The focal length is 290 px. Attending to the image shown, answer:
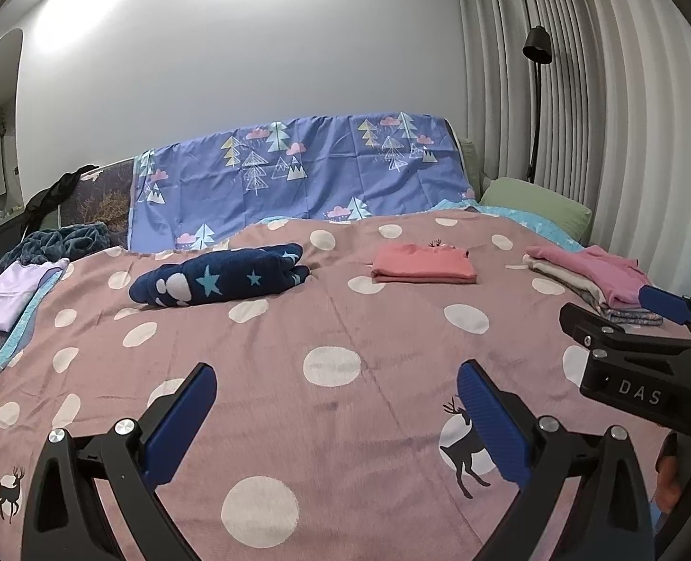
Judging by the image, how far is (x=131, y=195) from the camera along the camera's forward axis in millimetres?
918

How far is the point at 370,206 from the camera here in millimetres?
1116

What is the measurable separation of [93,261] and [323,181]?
2.867 ft

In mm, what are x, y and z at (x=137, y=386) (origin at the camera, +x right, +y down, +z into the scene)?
(-269, 138, 289)

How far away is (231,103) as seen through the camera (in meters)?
1.07

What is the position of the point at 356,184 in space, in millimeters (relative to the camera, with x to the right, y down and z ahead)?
(45, -387, 1140)

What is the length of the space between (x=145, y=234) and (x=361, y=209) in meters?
0.84

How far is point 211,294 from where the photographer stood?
498 mm

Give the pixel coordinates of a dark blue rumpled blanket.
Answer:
(58,243)

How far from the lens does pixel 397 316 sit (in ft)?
1.32

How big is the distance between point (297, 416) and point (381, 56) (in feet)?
5.17

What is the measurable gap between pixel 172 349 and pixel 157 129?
119.9 cm

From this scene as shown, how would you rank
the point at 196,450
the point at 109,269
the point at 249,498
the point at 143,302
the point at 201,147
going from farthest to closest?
the point at 201,147
the point at 109,269
the point at 143,302
the point at 196,450
the point at 249,498

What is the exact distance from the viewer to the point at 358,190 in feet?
3.73

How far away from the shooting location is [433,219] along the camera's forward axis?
0.87 metres

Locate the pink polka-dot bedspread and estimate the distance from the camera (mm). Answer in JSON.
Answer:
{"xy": [323, 333], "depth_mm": 385}

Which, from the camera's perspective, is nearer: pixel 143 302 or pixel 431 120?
pixel 143 302

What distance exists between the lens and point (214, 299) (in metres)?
0.50

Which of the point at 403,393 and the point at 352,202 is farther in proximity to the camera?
the point at 352,202
